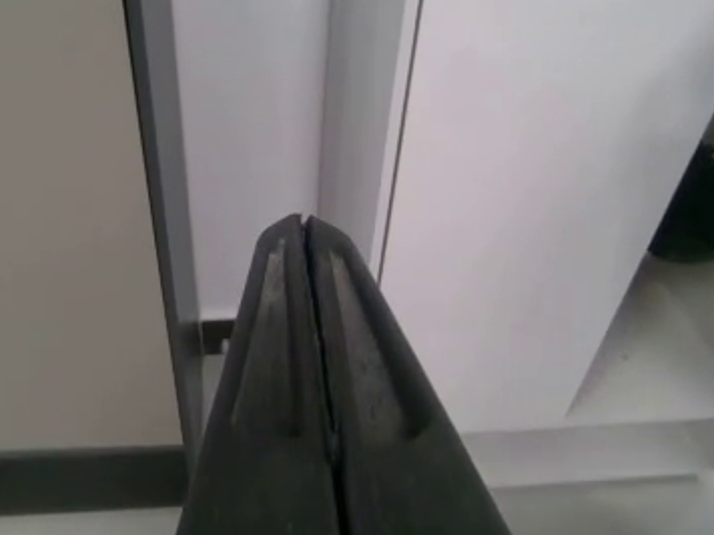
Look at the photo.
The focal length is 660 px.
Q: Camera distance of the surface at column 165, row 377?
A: 62 centimetres
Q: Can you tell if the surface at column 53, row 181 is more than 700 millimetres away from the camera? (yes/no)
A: No
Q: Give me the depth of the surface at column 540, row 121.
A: 52 centimetres
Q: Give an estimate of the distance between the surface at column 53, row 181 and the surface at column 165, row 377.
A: 24 centimetres
